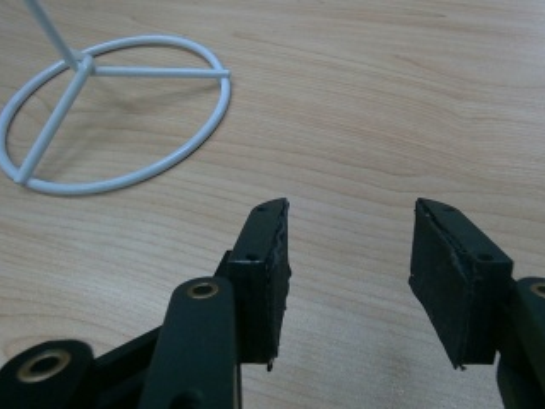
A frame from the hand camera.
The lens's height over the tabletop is 140 millimetres.
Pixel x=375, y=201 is 0 millimetres above the tabletop.
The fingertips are 45 millimetres off the tabletop.
